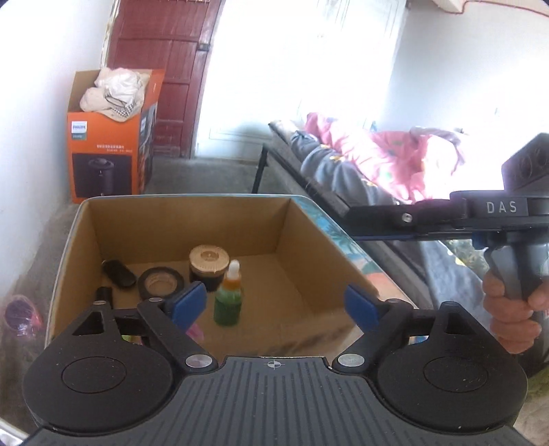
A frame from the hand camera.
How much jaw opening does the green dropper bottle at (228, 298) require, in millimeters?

29mm.

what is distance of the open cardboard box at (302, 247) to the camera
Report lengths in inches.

14.6in.

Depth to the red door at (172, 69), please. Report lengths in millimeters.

1486mm.

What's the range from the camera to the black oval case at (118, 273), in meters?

0.301m.

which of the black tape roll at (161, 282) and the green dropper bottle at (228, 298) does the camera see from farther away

The black tape roll.

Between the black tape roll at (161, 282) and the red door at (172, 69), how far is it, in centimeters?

178.4cm.

